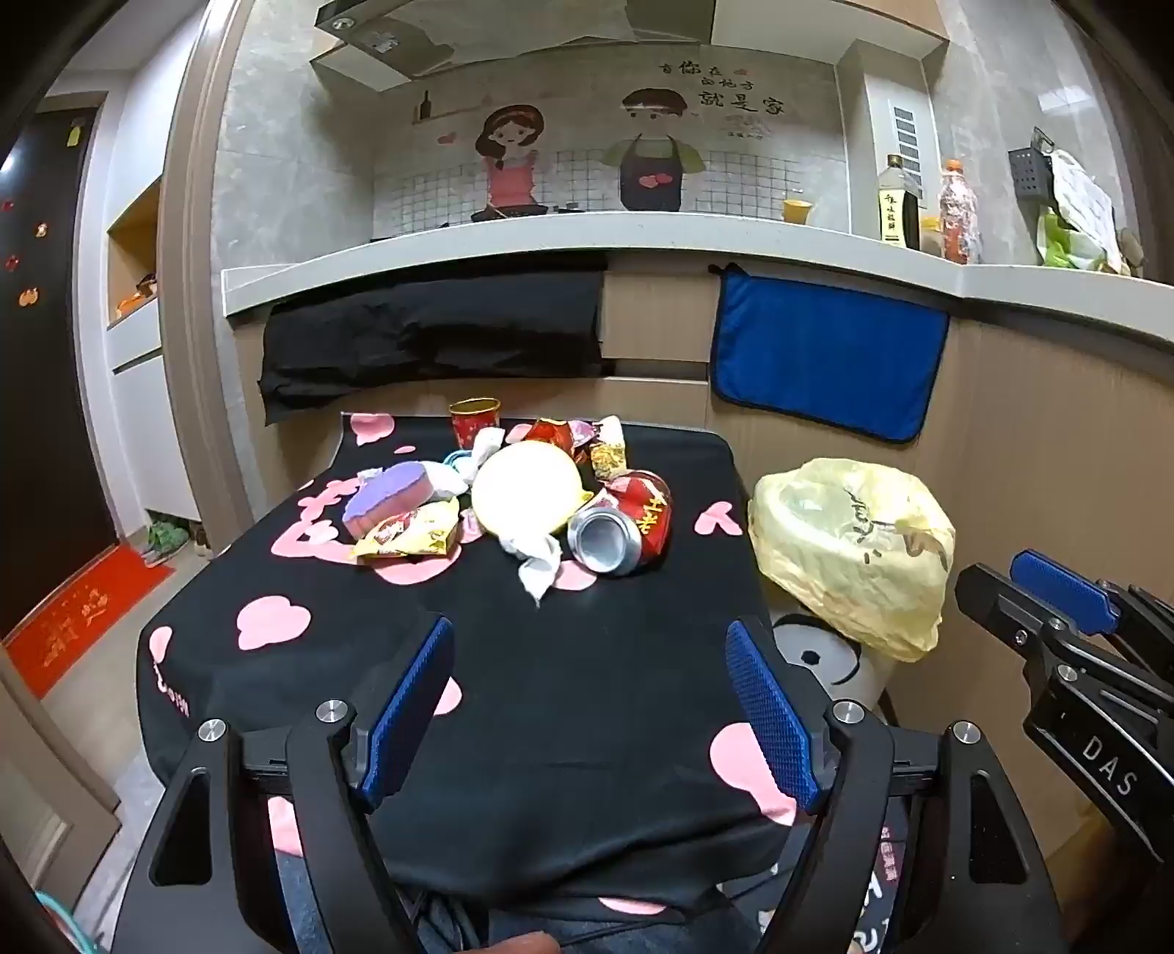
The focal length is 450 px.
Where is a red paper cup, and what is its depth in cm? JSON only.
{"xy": [475, 420], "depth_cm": 54.7}
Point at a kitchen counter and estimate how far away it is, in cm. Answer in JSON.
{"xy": [660, 239], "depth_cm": 52.5}
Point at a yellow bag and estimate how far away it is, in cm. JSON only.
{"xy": [851, 547], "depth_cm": 37.2}
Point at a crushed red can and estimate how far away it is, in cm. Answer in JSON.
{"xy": [624, 525], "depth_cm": 36.2}
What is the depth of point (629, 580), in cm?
37.5
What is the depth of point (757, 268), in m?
0.543
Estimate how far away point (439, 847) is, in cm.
16.8
